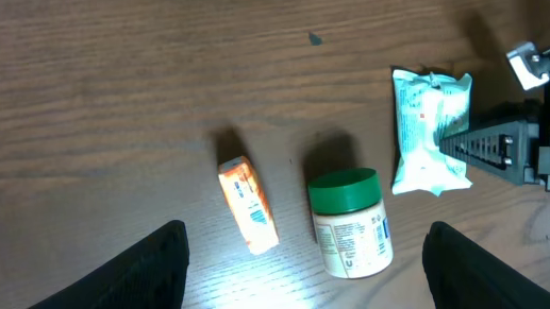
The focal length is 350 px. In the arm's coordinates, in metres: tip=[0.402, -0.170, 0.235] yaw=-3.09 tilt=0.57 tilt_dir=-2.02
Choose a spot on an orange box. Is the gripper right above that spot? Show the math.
Orange box: pixel (245, 198)
Spot straight below the gripper: (233, 167)
Offset right in the image ~ 0.010 m
Offset up in the image ~ -0.025 m
Image right, in the arm's axes = (cos(yaw), sin(yaw)) = (cos(-3.09), sin(-3.09)) = (-0.999, -0.052)
Image up, in the arm's axes = (-sin(yaw), cos(yaw)) = (0.052, -0.999)
Move = offset right * image right + offset up * image up = 0.010 * (-0.999, -0.052) + (-0.025) * (0.052, -0.999) = (-0.011, 0.024) m
New position = tip + move = (0.402, -0.170) + (-0.011, 0.024) = (0.391, -0.146) m
Length of the move = sqrt((-0.011)**2 + 0.024**2) = 0.026 m
Lined up (within 0.02 m)? 0.026 >= 0.02, so no
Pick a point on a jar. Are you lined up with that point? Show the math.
Jar: pixel (345, 192)
Spot straight below the gripper: (233, 167)
Offset right in the image ~ 0.092 m
Offset up in the image ~ -0.022 m
Image right, in the arm's axes = (cos(yaw), sin(yaw)) = (cos(-3.09), sin(-3.09)) = (-0.999, -0.052)
Image up, in the arm's axes = (-sin(yaw), cos(yaw)) = (0.052, -0.999)
Move = offset right * image right + offset up * image up = 0.092 * (-0.999, -0.052) + (-0.022) * (0.052, -0.999) = (-0.093, 0.017) m
New position = tip + move = (0.402, -0.170) + (-0.093, 0.017) = (0.309, -0.153) m
Length of the move = sqrt((-0.093)**2 + 0.017**2) = 0.095 m
Lined up (within 0.02 m)? 0.095 >= 0.02, so no
